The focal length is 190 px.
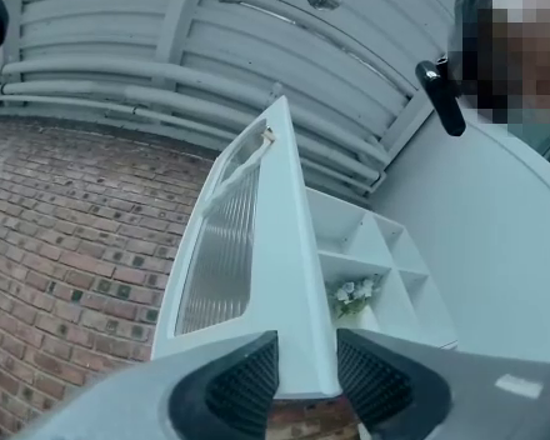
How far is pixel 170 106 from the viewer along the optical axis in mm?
1056

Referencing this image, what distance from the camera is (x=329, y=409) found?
1.439 ft

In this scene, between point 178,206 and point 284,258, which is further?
point 178,206

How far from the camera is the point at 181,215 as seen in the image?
31.79 inches

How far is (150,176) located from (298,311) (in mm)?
1062

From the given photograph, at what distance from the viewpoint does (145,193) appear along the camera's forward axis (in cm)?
81.2

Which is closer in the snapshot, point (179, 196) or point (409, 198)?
point (179, 196)

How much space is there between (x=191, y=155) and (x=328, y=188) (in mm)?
1051

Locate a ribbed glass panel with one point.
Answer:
(225, 254)

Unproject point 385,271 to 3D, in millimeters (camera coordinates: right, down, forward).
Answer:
(420, 194, 624)

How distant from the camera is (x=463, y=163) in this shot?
2.806 ft

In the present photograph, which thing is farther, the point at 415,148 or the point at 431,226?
the point at 415,148

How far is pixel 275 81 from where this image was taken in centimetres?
126.2

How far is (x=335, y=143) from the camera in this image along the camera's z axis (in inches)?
49.12

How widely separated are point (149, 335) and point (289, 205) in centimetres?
61.2

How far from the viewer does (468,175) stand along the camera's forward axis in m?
0.812

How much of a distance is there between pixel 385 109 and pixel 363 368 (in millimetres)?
1877

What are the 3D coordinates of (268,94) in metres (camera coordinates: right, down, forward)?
(-0.055, -0.740, 1.024)
